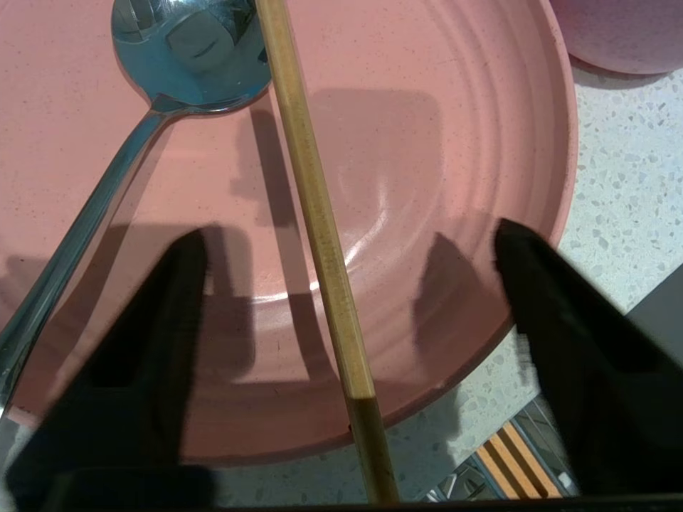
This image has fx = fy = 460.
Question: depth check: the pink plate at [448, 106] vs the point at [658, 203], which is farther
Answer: the point at [658, 203]

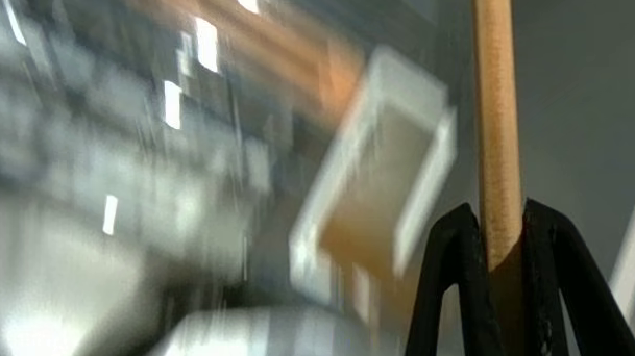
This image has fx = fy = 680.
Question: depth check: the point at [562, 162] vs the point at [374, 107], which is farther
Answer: the point at [374, 107]

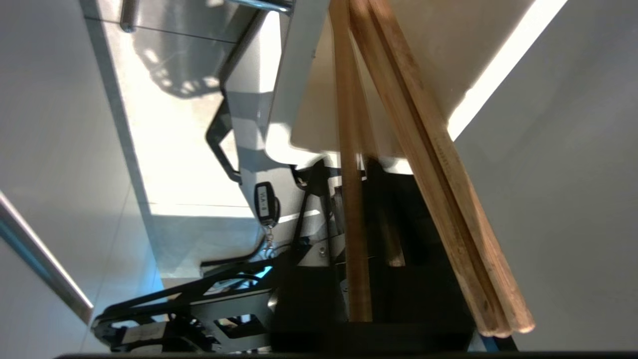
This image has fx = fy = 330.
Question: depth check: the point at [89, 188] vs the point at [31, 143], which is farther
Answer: the point at [89, 188]

